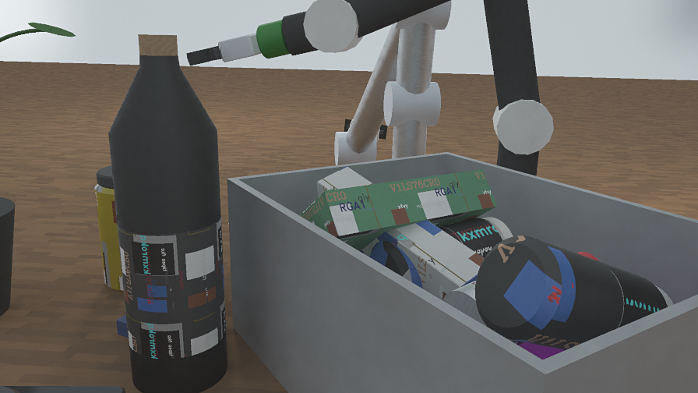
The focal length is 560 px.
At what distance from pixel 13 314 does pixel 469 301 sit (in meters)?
0.53

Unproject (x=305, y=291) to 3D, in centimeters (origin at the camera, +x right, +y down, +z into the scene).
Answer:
(-3.5, 7.6, 45.5)

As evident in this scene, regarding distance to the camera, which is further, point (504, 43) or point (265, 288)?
point (504, 43)

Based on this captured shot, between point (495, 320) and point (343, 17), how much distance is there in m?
0.53

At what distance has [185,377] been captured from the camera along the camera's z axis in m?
0.50

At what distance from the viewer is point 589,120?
7.422 feet

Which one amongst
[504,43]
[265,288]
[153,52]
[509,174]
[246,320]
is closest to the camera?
[153,52]

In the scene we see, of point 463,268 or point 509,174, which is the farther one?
point 509,174

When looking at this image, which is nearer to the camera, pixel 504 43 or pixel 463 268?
pixel 463 268

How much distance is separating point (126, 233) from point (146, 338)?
0.10m

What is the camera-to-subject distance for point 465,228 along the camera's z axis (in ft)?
1.75

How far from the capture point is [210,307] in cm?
50.0

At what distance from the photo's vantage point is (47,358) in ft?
1.83

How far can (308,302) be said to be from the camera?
45.4 centimetres

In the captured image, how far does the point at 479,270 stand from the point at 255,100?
95.75 inches

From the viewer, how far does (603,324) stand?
33.5 cm

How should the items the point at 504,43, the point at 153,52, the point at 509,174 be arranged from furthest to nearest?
1. the point at 504,43
2. the point at 509,174
3. the point at 153,52

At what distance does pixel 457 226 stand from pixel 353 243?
10.5 centimetres

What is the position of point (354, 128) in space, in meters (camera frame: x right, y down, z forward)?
(0.013, -0.146, 1.209)

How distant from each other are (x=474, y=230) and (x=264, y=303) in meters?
0.21

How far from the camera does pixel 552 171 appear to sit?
138.9 centimetres

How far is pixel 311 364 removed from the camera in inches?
18.23

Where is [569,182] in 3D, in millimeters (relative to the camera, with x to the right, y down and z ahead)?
(505, -33, 1288)
